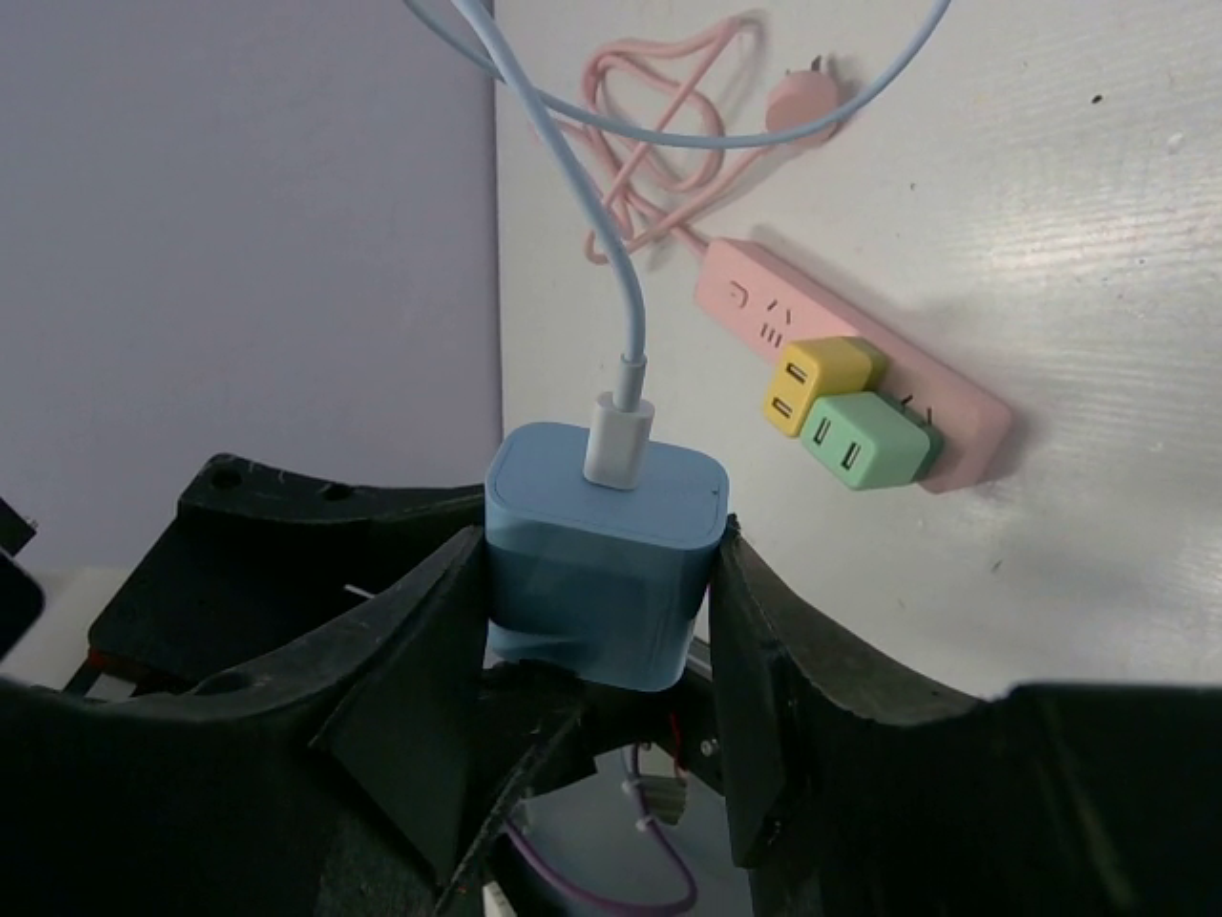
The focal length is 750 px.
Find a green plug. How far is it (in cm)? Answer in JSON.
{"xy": [863, 438], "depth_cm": 29.9}
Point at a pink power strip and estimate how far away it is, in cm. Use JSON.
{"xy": [757, 295], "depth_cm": 41.0}
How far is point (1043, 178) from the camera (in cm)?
30.0
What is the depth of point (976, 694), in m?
0.355
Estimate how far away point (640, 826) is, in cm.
59.8
